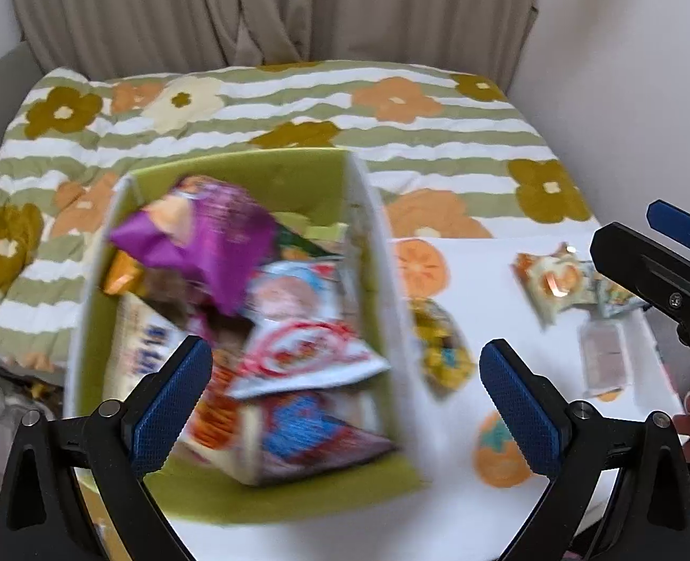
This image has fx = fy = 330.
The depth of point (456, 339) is 12.0 in.
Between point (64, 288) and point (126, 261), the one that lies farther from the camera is point (64, 288).
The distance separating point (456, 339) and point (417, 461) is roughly 5.7 in.
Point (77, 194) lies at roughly 24.6 in from the camera.
